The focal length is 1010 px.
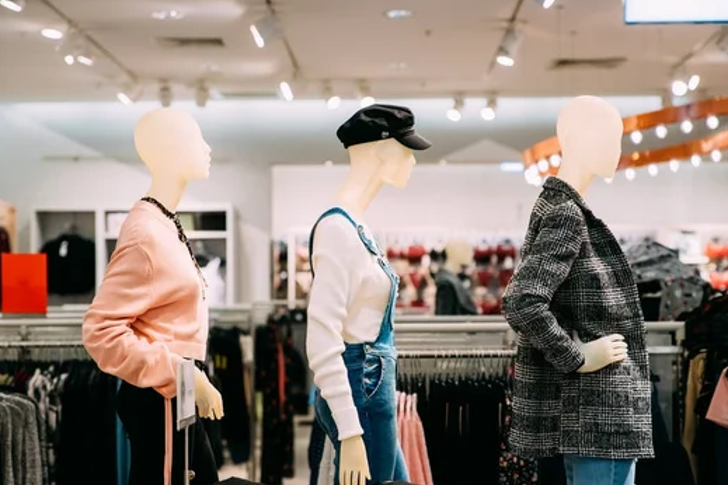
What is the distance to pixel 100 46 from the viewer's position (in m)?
8.31

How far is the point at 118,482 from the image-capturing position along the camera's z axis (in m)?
3.87

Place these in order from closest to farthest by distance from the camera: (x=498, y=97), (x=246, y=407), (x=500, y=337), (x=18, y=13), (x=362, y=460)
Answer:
1. (x=362, y=460)
2. (x=500, y=337)
3. (x=246, y=407)
4. (x=18, y=13)
5. (x=498, y=97)

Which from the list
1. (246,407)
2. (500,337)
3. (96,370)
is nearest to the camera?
(96,370)

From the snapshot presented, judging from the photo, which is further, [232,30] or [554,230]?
[232,30]

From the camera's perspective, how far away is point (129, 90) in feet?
31.4

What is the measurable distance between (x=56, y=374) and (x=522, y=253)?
228cm

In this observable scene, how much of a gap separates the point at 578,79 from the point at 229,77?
3322 mm

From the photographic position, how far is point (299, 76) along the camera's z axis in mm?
9486

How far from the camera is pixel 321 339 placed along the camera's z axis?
7.54 feet

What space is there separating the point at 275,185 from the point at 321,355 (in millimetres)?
8680

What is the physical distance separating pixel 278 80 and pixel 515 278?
763cm

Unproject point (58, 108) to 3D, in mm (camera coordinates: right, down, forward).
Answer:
(-3395, -1487, 11276)

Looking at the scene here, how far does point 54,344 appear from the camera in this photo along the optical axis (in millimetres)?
4056

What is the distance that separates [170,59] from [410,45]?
212cm

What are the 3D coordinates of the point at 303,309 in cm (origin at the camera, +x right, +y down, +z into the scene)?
(-53, 59, 891)

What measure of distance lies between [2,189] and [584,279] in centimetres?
990

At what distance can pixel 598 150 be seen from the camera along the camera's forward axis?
2.53m

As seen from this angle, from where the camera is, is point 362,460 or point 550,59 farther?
point 550,59

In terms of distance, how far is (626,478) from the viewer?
2.37m

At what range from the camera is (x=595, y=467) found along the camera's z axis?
2358mm

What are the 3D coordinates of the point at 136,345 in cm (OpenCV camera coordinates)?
(-52, 23, 230)

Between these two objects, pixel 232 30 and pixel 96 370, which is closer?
pixel 96 370
